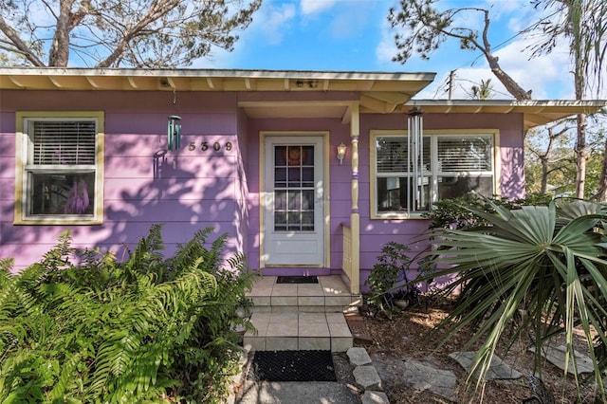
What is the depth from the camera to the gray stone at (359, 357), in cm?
261.4
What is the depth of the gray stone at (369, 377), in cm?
230.1
